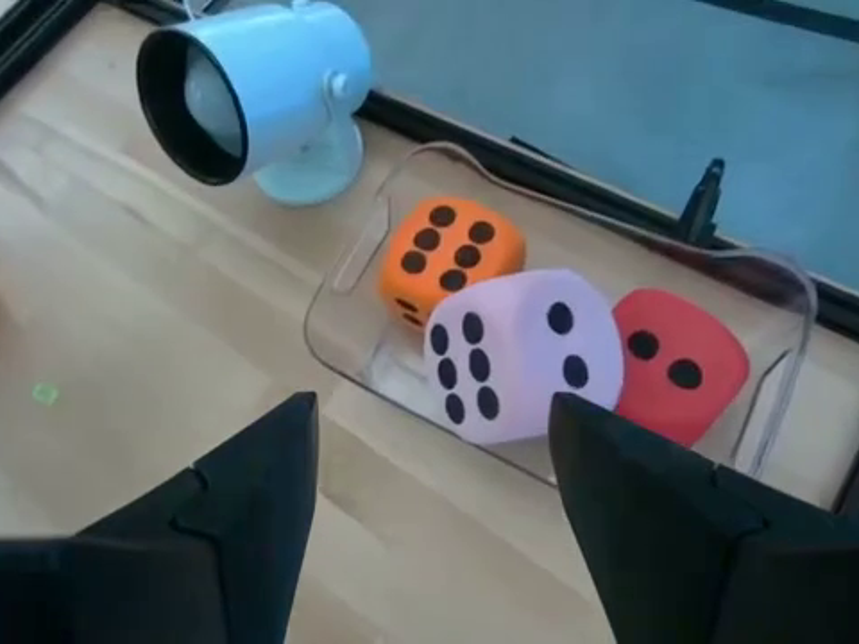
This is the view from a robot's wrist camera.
<question>Suppose the red die @ (686, 358) gets towed away from the pink die @ (523, 338). Which side of the red die @ (686, 358) is at the front, left or right?</question>
<answer>Right</answer>
<question>If you stuck a marker halfway between the red die @ (686, 358) and the pink die @ (523, 338), which side of the marker would the red die @ (686, 358) be on, right or left?</question>
<answer>Right</answer>
